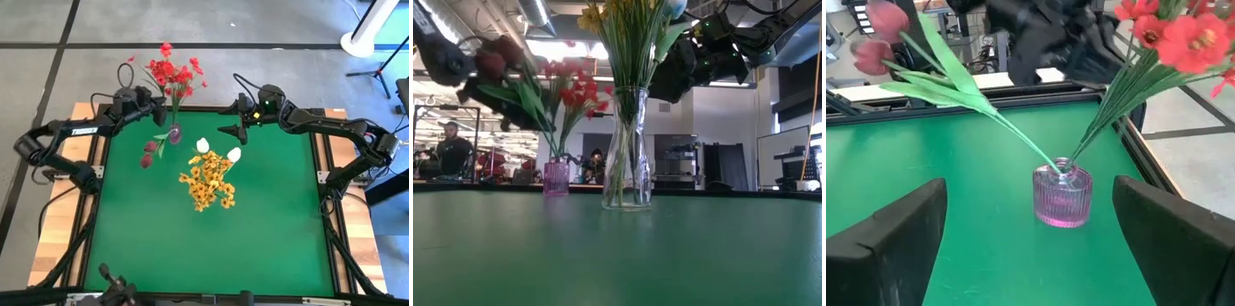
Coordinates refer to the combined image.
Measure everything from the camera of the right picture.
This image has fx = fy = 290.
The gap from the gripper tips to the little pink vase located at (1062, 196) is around 23 cm.
